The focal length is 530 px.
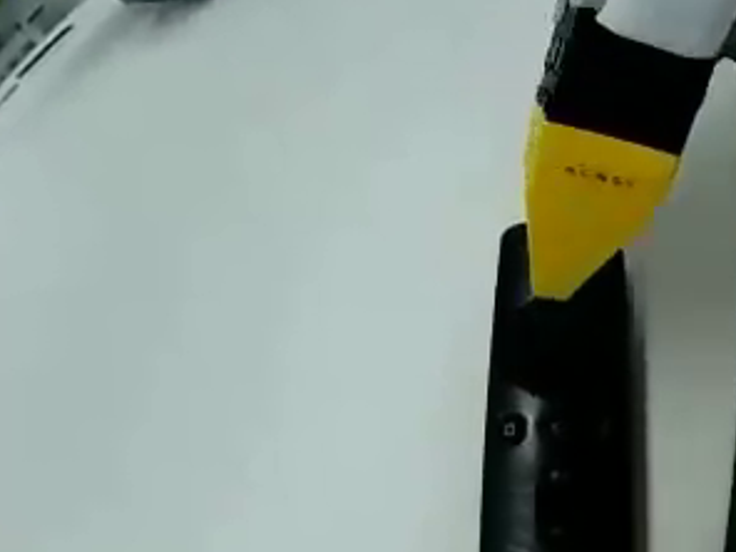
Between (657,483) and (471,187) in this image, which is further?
(471,187)

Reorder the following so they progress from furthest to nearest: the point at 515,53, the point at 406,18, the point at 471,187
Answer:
the point at 406,18, the point at 515,53, the point at 471,187

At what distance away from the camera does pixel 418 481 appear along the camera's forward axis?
0.14m

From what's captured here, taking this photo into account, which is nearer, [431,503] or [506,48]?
[431,503]

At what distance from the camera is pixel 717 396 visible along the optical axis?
0.391 feet

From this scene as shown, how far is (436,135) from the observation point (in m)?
0.22

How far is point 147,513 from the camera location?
0.546 ft

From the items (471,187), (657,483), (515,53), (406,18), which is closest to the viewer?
(657,483)

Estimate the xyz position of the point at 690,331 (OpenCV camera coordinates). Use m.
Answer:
(0.093, 0.014, 0.133)

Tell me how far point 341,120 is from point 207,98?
11.8cm

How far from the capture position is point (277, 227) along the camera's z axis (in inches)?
8.45

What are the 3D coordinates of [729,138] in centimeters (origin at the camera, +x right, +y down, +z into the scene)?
(13.5, -6.4, 16.9)

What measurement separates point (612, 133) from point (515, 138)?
12.0 centimetres

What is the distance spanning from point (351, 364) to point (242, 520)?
0.200 ft

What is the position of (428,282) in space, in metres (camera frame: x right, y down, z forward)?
(0.020, 0.002, 0.174)

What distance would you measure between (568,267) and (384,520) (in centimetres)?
8.5

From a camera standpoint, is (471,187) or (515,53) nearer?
(471,187)

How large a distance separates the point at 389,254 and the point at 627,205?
10.2 cm

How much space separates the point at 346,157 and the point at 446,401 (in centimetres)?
12.1

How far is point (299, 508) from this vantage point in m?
0.15

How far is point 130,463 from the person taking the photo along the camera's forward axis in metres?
0.18

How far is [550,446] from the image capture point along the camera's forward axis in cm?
10.2

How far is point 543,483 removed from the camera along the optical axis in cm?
9.9
